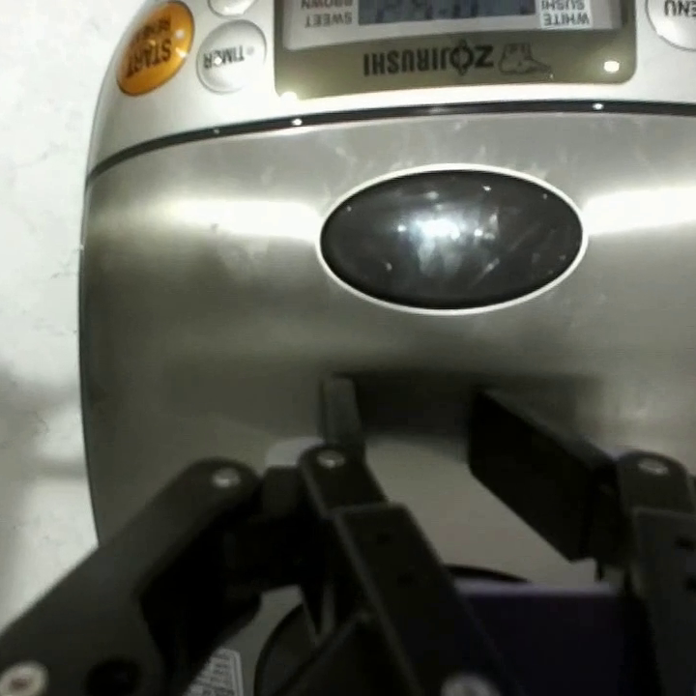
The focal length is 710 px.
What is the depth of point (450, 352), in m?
0.165
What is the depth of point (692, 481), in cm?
11.9
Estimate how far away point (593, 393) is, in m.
0.166
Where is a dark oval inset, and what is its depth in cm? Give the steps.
Pixel: (445, 240)
Edges: (321, 239), (581, 239)
Span in pixels = 581 - 321 = 260 px
True span ~ 5.8 cm
Depth = focal length * true span / span in pixels = 710 * 5.8 / 260 = 15.8 cm
